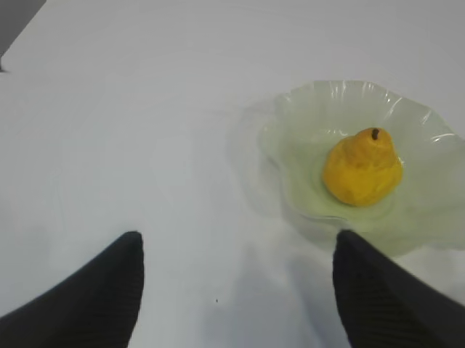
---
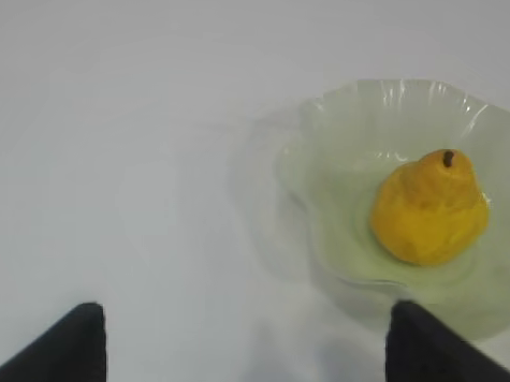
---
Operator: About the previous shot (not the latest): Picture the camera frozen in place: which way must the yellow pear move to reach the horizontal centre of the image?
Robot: left
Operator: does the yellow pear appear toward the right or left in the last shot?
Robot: right
